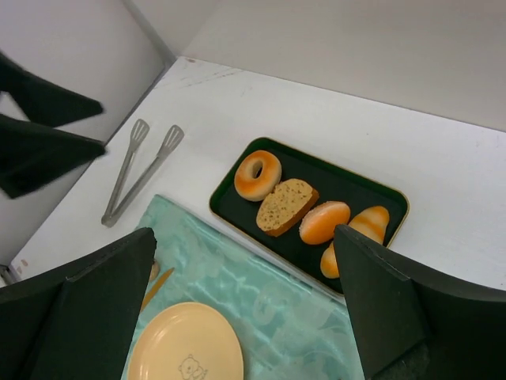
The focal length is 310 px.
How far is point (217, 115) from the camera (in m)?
0.72
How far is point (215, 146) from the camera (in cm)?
67.7
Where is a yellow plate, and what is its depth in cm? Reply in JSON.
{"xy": [188, 342], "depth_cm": 49.4}
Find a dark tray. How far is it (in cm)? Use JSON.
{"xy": [336, 184], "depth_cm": 53.0}
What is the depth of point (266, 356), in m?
0.45
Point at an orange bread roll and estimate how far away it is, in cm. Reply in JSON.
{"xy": [319, 223], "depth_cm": 46.0}
